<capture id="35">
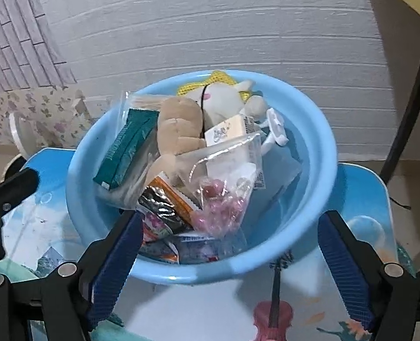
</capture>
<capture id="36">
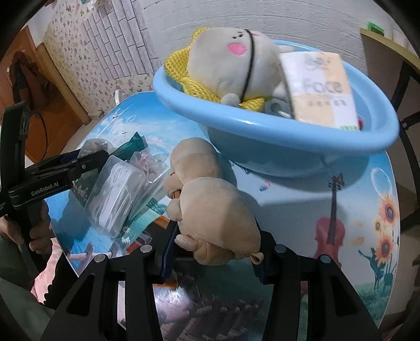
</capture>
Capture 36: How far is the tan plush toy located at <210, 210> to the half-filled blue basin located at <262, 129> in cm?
5.0 centimetres
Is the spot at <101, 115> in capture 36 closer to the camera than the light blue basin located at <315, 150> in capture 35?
nope
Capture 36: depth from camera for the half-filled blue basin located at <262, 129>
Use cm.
6.2 centimetres
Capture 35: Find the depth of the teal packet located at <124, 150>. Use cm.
24.1 centimetres
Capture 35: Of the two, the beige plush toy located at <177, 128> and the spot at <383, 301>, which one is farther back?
the beige plush toy located at <177, 128>
